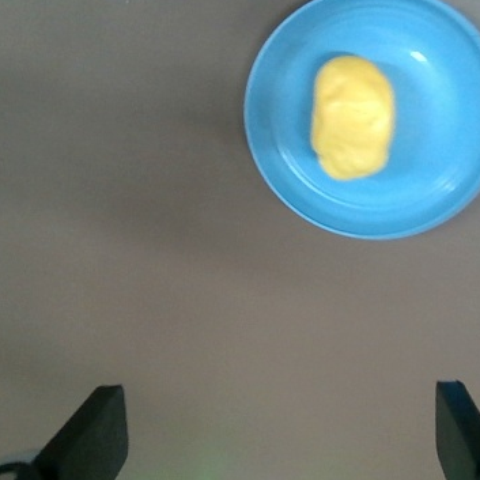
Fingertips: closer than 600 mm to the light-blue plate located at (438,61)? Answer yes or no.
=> Yes
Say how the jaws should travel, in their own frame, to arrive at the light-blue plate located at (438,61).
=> 103 mm to the right; 135 mm up; 238 mm forward
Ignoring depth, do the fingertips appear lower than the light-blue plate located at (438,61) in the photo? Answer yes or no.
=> Yes
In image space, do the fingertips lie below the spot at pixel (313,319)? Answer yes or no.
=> Yes
